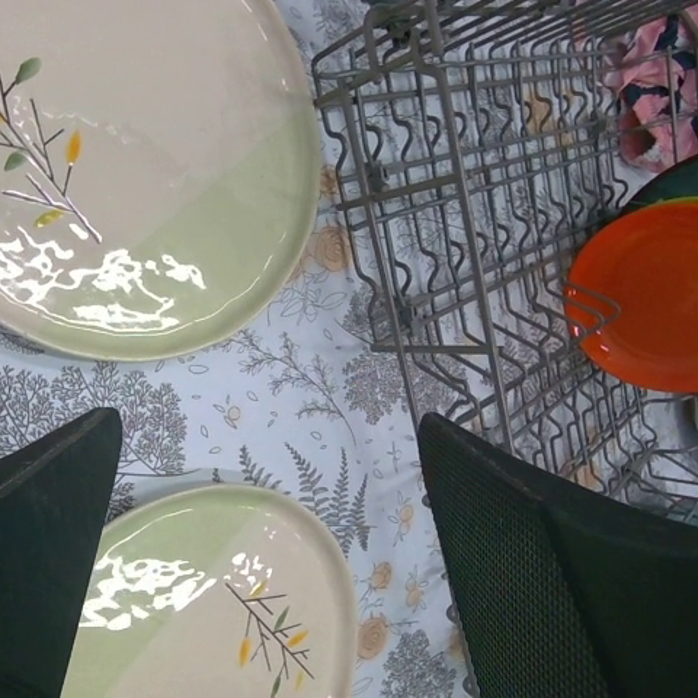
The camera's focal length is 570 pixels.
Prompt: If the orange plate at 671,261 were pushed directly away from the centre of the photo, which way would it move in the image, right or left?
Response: Right.

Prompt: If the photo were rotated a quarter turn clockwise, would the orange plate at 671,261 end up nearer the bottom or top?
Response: Bottom.

